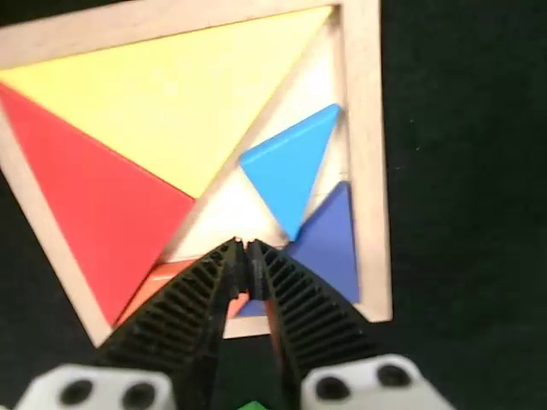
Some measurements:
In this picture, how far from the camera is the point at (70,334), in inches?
6.5 inches
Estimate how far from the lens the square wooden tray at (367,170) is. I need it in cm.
12.7 centimetres
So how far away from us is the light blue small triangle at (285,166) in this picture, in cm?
12.5 centimetres
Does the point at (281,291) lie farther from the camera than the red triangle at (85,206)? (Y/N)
N
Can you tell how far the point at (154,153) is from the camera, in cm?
12.4 centimetres
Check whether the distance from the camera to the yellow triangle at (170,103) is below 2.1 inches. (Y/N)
N
